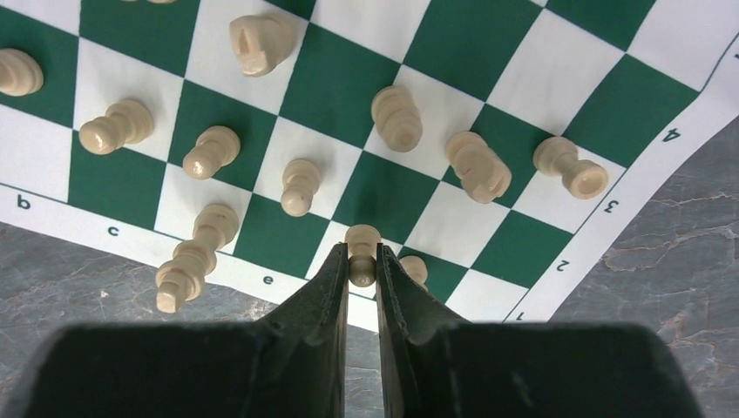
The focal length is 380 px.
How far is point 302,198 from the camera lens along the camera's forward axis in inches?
5.41

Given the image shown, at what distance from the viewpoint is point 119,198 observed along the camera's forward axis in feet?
0.541

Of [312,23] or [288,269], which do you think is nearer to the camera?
[312,23]

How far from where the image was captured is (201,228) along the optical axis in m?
0.155

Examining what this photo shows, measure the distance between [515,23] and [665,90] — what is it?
69 mm

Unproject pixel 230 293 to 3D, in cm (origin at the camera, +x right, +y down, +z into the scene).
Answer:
(-7.1, 4.4, 19.4)

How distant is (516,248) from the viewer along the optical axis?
0.603 ft

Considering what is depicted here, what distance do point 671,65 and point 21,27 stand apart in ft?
0.785

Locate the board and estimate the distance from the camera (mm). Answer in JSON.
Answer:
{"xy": [349, 78], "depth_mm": 143}

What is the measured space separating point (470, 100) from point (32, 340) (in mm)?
260

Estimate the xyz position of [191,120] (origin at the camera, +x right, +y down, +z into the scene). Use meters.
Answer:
(-0.070, -0.036, 0.149)

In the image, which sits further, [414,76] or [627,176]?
[627,176]

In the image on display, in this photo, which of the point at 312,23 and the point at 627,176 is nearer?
the point at 312,23

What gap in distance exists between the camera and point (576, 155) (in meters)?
0.147

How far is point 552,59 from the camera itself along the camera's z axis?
0.463 ft

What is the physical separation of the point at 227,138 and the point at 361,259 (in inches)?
2.75

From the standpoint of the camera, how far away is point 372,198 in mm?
168

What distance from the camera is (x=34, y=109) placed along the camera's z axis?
0.477 feet
